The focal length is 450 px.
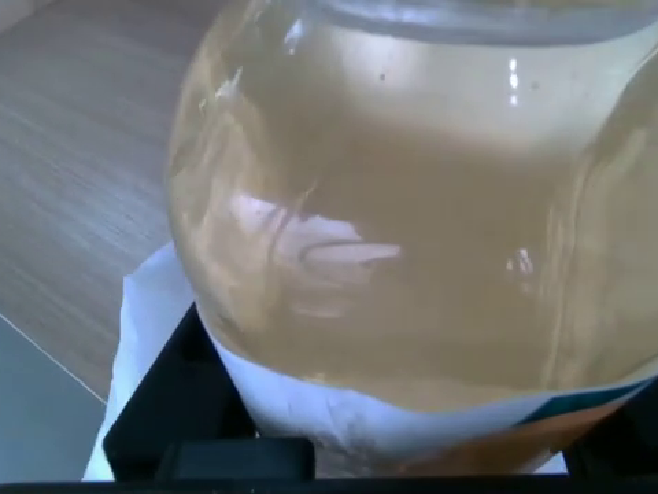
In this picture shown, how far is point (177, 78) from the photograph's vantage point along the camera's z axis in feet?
1.515

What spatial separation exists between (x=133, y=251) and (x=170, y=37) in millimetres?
296

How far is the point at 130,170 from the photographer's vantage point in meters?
0.393

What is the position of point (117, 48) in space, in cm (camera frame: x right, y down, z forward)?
(-23.9, -22.4, 50.8)

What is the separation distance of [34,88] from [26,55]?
71 mm

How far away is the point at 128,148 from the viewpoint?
410 mm

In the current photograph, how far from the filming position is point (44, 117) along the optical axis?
450 mm

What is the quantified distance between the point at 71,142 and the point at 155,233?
6.30 inches

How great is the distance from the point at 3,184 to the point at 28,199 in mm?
38

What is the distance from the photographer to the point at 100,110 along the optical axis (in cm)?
44.7

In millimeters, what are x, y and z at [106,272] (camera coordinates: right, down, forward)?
(-162, 19, 330)

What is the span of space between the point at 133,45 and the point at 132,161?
19.0 centimetres

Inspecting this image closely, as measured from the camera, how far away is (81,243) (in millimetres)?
350

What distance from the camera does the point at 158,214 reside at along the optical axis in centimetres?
35.8

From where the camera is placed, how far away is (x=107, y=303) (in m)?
0.309

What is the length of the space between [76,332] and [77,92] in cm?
28.9

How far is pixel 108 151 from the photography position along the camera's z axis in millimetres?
410

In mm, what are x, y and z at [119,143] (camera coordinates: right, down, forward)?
(-192, -95, 415)
